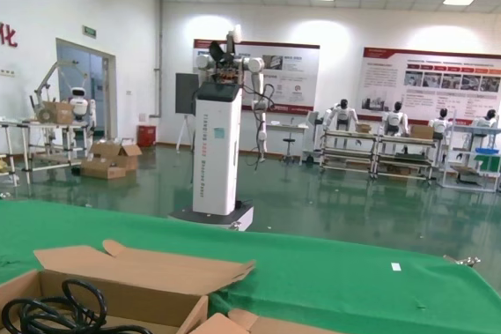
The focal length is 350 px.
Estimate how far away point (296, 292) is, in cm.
57.3
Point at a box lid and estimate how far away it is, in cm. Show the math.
Location: (180, 273)
Opposite edges: (36, 250), (236, 280)
Size in the image = sqrt((236 - 36)**2 + (280 - 250)**2) = 202 px
Real size ~ 30.7 cm
Distance from the camera = focal length * real size / size in the image = 350 * 30.7 / 202 = 53.2 cm
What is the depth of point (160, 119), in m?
7.097
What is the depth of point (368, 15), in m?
6.183
